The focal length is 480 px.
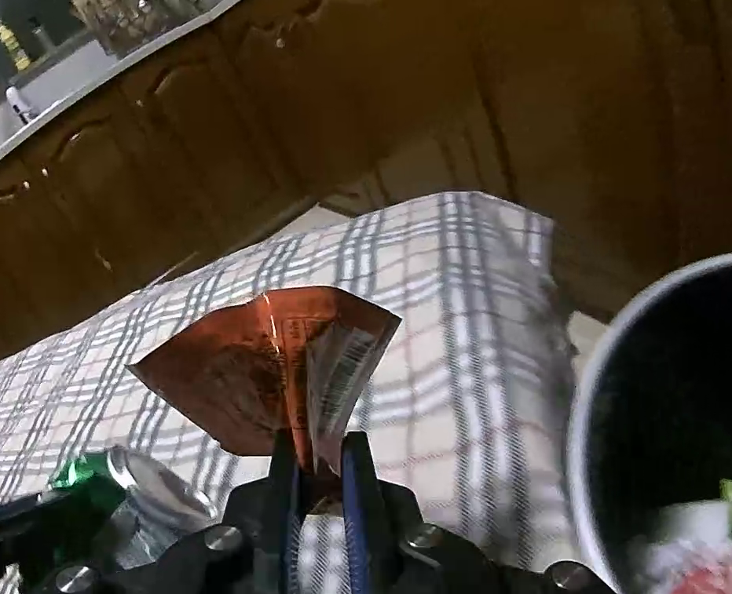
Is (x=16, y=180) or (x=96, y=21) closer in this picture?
(x=16, y=180)

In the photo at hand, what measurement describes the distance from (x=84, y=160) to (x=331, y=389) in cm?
142.2

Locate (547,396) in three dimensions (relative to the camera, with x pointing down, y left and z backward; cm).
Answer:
(4.8, -9.1, -22.5)

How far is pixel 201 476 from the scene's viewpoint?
0.270 meters

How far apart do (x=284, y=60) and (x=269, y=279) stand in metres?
0.957

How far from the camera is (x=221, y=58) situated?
1340mm

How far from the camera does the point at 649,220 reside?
62.8cm

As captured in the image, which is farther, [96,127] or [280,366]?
[96,127]

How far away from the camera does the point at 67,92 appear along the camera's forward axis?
149.5 centimetres

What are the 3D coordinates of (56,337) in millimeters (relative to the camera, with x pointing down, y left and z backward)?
(49, 391, -525)

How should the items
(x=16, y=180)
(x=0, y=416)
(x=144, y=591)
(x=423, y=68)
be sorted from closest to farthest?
(x=144, y=591), (x=0, y=416), (x=423, y=68), (x=16, y=180)

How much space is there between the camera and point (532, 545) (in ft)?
0.555

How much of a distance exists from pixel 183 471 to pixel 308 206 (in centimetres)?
144.5

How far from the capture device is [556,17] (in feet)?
1.743

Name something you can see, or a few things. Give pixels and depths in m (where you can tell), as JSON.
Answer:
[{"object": "bin", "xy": [587, 409]}, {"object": "orange wrapper", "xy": [264, 377], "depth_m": 0.126}]

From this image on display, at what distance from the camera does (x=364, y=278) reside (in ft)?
1.185

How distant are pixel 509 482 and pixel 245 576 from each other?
0.512ft

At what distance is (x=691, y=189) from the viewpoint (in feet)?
1.754
